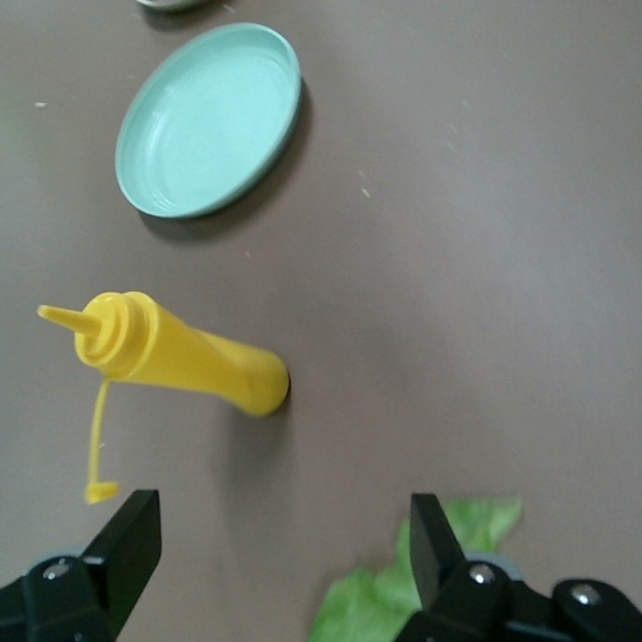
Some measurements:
> Robot: what's my move to the yellow squeeze bottle in my own frame, on all axes?
1. left by 79 millimeters / down by 43 millimeters / forward by 86 millimeters
2. right by 79 millimeters / down by 43 millimeters / forward by 86 millimeters
3. right by 79 millimeters / up by 43 millimeters / forward by 86 millimeters
4. left by 79 millimeters / up by 43 millimeters / forward by 86 millimeters
4
